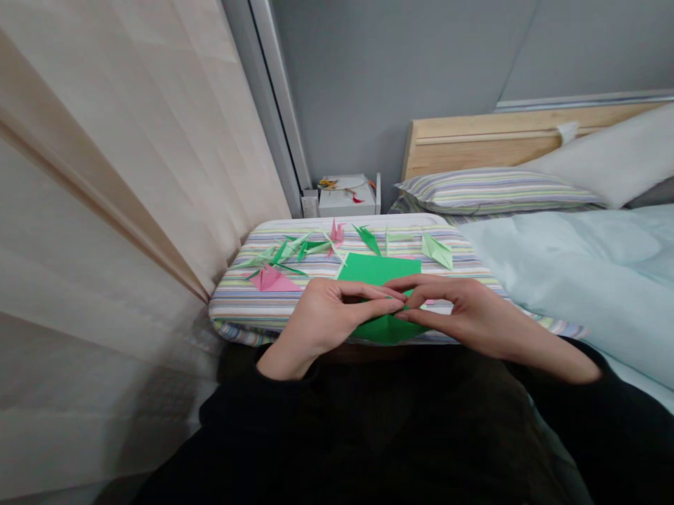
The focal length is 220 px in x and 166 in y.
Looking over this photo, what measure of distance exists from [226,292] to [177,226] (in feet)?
0.54

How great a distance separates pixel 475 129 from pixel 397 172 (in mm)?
424

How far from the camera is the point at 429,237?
0.48 m

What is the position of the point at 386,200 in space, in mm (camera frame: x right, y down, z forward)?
(356, -504, 1618)

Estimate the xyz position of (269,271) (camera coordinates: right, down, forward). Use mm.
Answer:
(-119, 45, 390)

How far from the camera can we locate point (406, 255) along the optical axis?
1.491 ft

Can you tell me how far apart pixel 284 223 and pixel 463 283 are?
0.51m

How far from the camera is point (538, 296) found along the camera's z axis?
474mm

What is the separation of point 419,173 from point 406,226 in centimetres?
85.8

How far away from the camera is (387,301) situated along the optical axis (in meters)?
0.21

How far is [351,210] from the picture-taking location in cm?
90.3

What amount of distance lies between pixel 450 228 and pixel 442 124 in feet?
3.02

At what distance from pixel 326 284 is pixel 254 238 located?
1.284ft

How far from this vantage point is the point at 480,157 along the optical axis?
45.18 inches

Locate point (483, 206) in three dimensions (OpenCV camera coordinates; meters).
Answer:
(0.564, -0.238, 0.853)

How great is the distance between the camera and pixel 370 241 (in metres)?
0.48

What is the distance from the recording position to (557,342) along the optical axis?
0.17m

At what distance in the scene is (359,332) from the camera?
23.1cm
